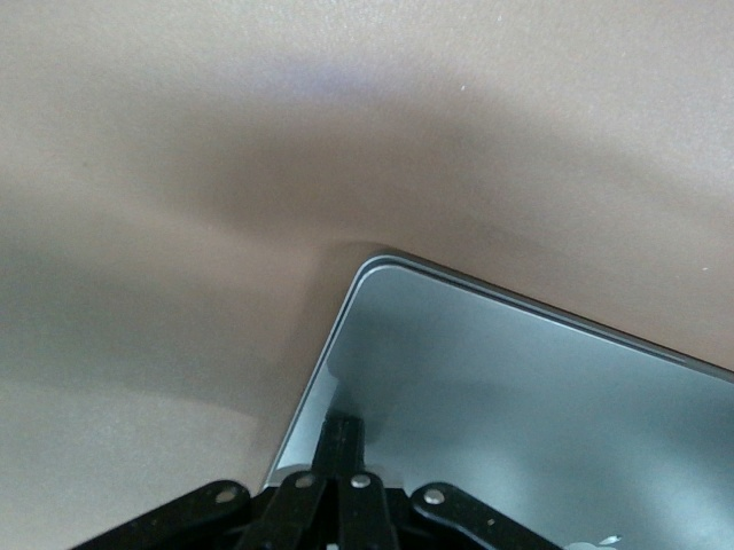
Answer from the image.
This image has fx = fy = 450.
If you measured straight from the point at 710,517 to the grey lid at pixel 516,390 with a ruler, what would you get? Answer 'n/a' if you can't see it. 13.4 cm
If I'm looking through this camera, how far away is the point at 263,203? 13.1 cm
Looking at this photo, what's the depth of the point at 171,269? 13.9 cm
